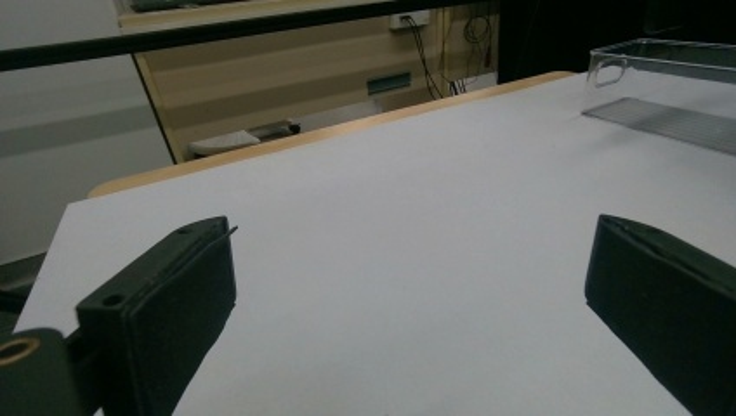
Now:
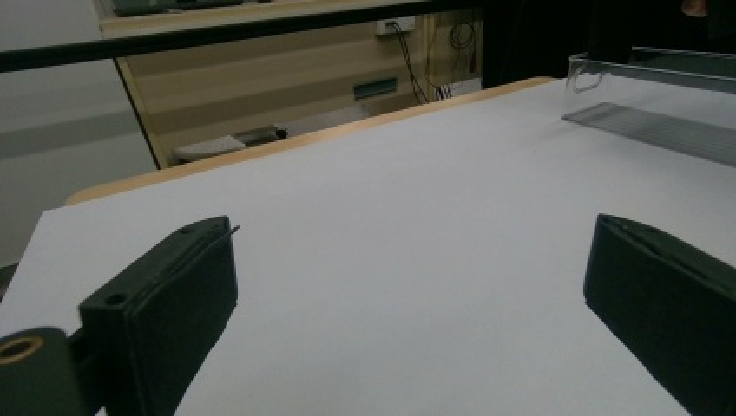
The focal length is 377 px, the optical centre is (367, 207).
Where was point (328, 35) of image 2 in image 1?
[342, 30]
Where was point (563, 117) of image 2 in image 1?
[582, 112]
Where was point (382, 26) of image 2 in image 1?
[396, 21]
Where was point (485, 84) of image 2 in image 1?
[500, 78]
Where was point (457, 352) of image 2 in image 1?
[475, 350]
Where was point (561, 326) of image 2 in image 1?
[581, 326]
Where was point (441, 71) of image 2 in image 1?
[456, 66]
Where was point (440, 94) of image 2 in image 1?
[453, 89]
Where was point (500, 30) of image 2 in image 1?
[517, 23]
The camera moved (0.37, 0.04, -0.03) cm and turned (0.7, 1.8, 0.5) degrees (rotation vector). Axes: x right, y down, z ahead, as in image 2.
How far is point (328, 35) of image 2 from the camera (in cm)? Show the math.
Same point in image 1: (342, 30)
Lens distortion: small
With the camera's turn undone = (342, 30) rotated by (-0.7, -1.8, -0.5) degrees = (329, 35)
Disparity in x = 329 - 328 = 1 px, too small to triangulate
Depth ≈ 143.2 cm
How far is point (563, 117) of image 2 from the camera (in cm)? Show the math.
Same point in image 1: (582, 112)
Lens distortion: small
With the camera's turn undone = (582, 112) rotated by (-0.7, -1.8, -0.5) degrees = (565, 117)
Disparity in x = 565 - 563 = 2 px, too small to triangulate
Depth ≈ 46.7 cm
